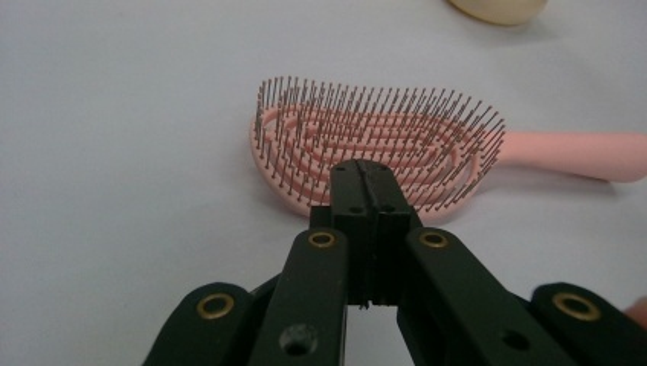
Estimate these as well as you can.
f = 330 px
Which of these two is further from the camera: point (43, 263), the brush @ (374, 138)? The brush @ (374, 138)
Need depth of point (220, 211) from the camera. 152 millimetres
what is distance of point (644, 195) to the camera 210 millimetres
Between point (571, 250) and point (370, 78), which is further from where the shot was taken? Point (370, 78)
